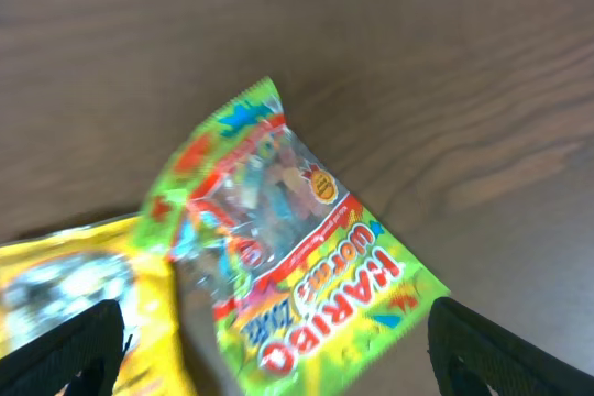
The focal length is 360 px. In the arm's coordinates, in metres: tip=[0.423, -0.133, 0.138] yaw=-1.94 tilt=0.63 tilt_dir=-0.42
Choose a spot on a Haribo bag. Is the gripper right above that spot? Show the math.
Haribo bag: pixel (319, 284)
Where the gripper would land: (263, 295)
Gap right in the image ≈ 0.035 m
Gap up in the image ≈ 0.007 m
Image right, in the arm's axes = (cos(yaw), sin(yaw)) = (cos(-1.94), sin(-1.94)) = (-0.361, -0.933)
Image up, in the arm's axes = (-sin(yaw), cos(yaw)) = (0.933, -0.361)
Move = gap right * image right + gap up * image up = 0.035 * (-0.361, -0.933) + 0.007 * (0.933, -0.361) = (-0.006, -0.035) m
New position = tip + move = (0.423, -0.133) + (-0.006, -0.035) = (0.417, -0.168) m
Distance to move = sqrt((-0.006)^2 + (-0.035)^2) = 0.036 m
Lined up (within 0.02 m)? 0.036 >= 0.02, so no
